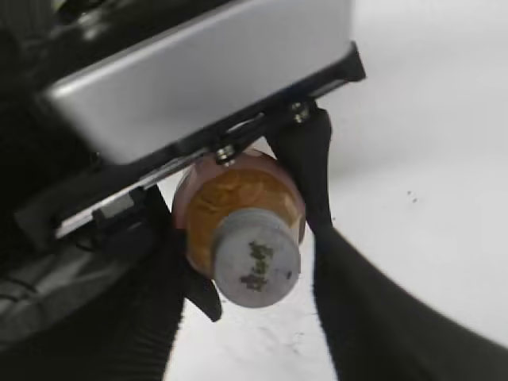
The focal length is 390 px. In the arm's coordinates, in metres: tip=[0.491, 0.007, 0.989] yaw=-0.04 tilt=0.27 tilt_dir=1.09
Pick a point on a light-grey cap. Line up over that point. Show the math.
Light-grey cap: at (255, 264)
Where the gripper would land: (252, 256)
Offset right in the picture ~ 0.001 m
Offset up in the picture ~ -0.003 m
Picture right, in the arm's axes = (cos(yaw), sin(yaw)) = (cos(-0.04), sin(-0.04)) = (0.999, -0.040)
Picture up, in the arm's axes = (-sin(yaw), cos(yaw)) = (0.040, 0.999)
Move = offset right * picture right + offset up * picture up = 0.001 * (0.999, -0.040) + (-0.003) * (0.040, 0.999) = (0.001, -0.003) m
Goal = tip + move = (0.491, 0.007) + (0.001, -0.003) = (0.492, 0.004) m
Length of the move = sqrt(0.001**2 + (-0.003)**2) = 0.003 m
Lined up before the move (within 0.02 m)? 0.003 < 0.02, so yes
